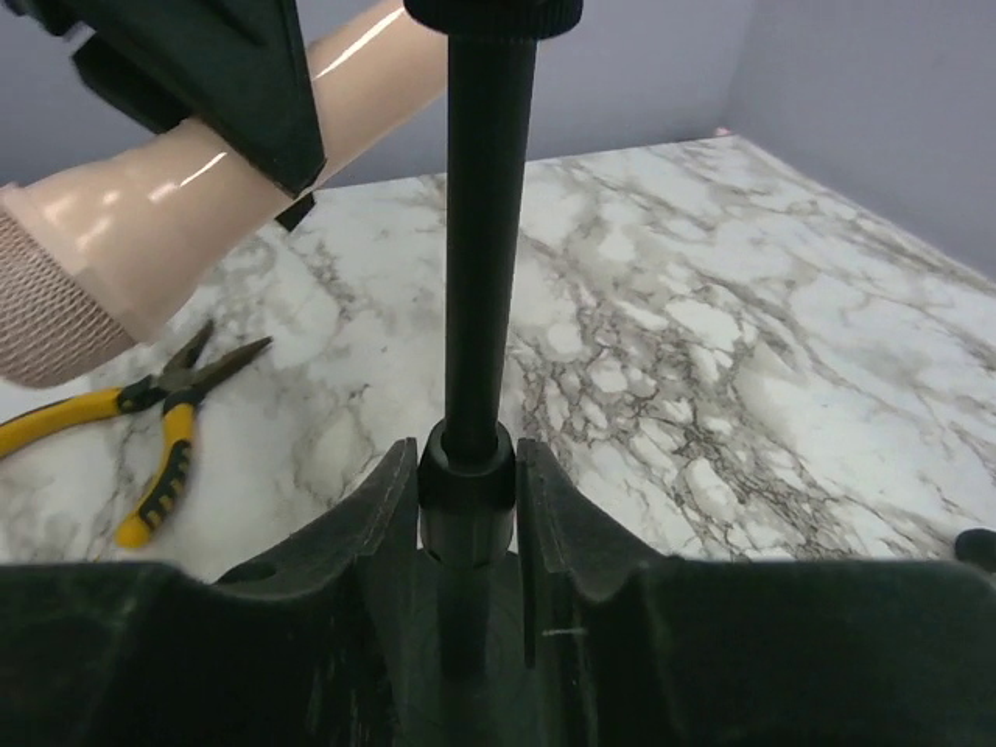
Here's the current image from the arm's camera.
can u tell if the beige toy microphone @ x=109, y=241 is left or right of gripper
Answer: Left.
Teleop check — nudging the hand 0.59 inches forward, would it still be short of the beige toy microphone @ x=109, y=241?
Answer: Yep.
